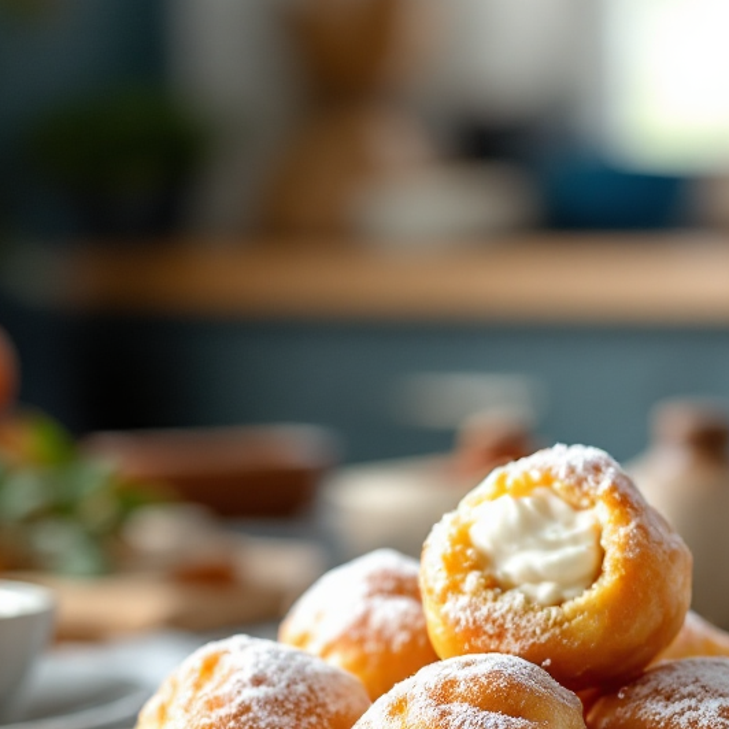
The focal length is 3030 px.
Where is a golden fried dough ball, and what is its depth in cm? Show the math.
Location: (557, 572)
Opposite edges: (424, 555), (687, 585)
Size in the image = √((687 - 424)² + (585 - 555)²) = 265 px
Actual size ≈ 5.8 cm
Depth = focal length × actual size / size in the image = 3030 × 5.8 / 265 = 66.3 cm
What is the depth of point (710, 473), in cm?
94.0
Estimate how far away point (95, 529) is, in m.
1.055
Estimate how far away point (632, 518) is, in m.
0.656
